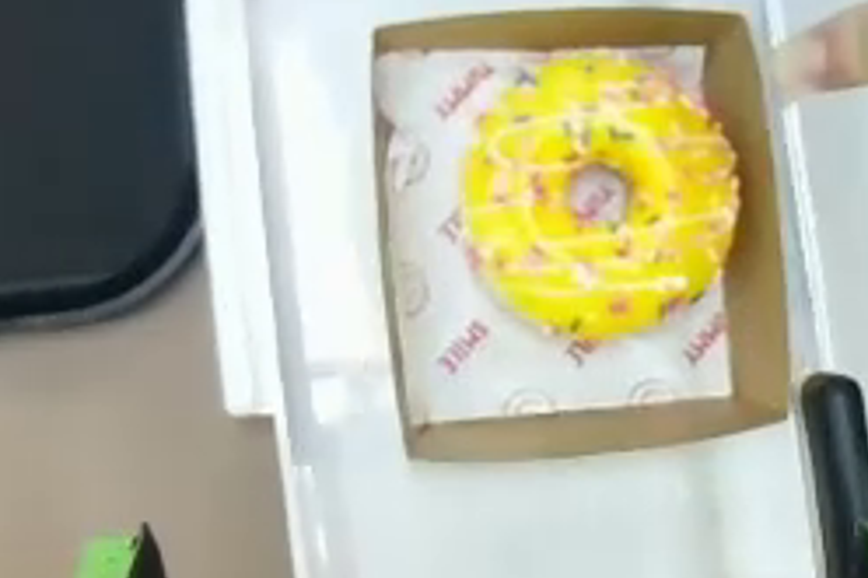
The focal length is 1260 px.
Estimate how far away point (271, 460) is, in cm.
41.3
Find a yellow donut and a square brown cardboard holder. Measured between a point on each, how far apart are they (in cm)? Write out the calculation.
Yellow donut: pixel (586, 278), depth ≈ 40.3 cm
Square brown cardboard holder: pixel (757, 394), depth ≈ 42.5 cm
Gap in the image plane ≈ 7.2 cm
Depth gap = 42.5 - 40.3 = 2.2 cm
Total distance = √(gap in the image plane² + depth gap²) = √(7.2² + 2.2²) = 7.5 cm
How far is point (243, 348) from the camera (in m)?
0.39
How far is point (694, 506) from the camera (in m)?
0.43
